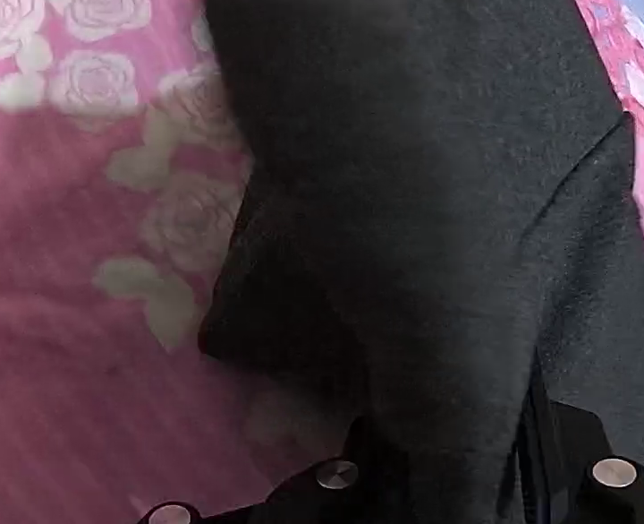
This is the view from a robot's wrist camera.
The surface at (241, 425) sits 10.8 cm from the camera.
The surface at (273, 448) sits 11.0 cm from the camera.
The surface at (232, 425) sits 10.7 cm from the camera.
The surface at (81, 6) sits 11.2 cm from the camera.
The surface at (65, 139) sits 10.4 cm from the camera.
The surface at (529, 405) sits 9.3 cm from the camera.
